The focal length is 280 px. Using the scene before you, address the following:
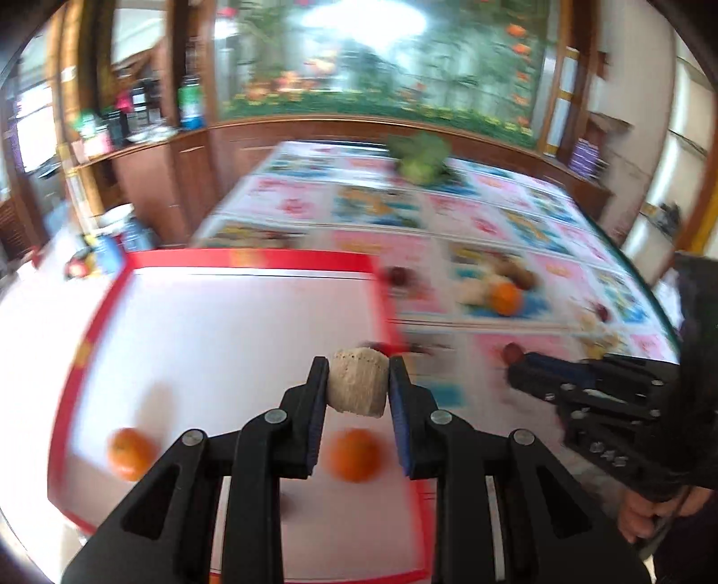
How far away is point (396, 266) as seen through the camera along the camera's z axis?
273 millimetres

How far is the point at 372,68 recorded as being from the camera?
3.138 ft

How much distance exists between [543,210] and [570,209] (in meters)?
0.14

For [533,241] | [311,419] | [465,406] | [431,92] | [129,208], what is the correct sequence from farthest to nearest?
[129,208], [431,92], [533,241], [465,406], [311,419]

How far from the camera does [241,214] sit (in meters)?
0.33

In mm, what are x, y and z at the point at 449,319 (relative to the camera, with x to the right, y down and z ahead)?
(86, 21, 244)

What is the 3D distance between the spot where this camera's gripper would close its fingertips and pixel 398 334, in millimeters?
105

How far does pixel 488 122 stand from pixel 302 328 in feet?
4.84

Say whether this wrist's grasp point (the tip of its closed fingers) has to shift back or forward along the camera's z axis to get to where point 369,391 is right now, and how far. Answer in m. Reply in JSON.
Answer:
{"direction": "back", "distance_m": 0.030}

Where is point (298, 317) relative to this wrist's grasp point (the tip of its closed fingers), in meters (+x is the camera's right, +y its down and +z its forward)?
(-0.047, -0.017, 0.092)

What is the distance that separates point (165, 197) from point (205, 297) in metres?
1.35

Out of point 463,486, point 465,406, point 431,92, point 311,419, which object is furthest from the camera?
point 431,92

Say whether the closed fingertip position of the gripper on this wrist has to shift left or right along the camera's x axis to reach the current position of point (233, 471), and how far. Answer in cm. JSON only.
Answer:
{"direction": "left", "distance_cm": 2.9}

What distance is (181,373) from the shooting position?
16.9cm

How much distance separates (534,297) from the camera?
277 millimetres

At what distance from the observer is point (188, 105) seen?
900 millimetres

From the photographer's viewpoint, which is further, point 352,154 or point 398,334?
point 352,154

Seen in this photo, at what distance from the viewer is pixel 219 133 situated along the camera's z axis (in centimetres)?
106.2

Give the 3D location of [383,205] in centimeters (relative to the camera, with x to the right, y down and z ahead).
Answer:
(4.0, -13.2, 38.8)

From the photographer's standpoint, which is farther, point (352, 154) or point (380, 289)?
point (352, 154)

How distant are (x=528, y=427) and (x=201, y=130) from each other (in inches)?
59.97

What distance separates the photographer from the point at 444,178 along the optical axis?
0.45 m

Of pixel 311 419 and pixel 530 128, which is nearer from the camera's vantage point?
pixel 311 419

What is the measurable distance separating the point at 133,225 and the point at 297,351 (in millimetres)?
1500

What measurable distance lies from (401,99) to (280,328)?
1.32 m

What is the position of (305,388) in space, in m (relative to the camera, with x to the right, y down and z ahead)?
(-0.018, 0.032, 0.092)

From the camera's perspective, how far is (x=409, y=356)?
214 millimetres
